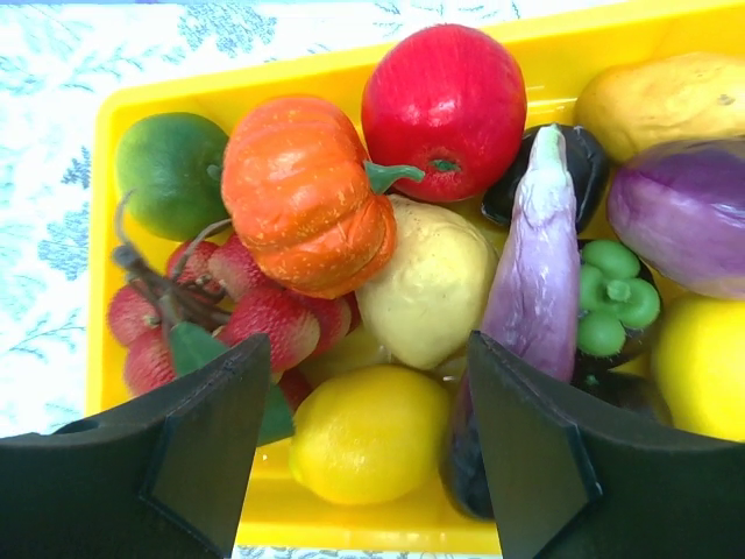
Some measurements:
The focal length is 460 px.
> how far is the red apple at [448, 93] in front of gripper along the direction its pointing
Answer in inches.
3.6 inches
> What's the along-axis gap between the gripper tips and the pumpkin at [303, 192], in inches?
1.8 inches
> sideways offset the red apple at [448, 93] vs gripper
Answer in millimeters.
31 millimeters to the right
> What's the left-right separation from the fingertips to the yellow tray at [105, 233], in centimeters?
14.7 centimeters to the left
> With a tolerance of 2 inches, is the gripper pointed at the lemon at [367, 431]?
no
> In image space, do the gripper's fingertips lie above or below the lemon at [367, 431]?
above
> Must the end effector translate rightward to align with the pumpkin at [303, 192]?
no
